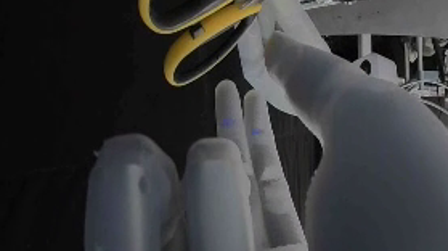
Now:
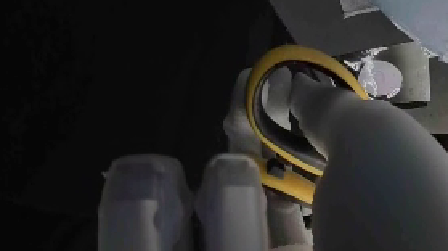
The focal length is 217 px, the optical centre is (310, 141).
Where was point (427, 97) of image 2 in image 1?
out of view
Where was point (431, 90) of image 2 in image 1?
out of view
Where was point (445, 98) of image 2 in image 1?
out of view
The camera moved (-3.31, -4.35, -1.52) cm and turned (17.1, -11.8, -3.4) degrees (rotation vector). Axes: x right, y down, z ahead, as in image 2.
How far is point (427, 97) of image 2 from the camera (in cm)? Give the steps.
In image 1: out of view, so can't triangulate
Depth ≈ 42.0 cm
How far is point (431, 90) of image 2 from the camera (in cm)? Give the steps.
In image 1: out of view, so can't triangulate
Depth ≈ 39.6 cm
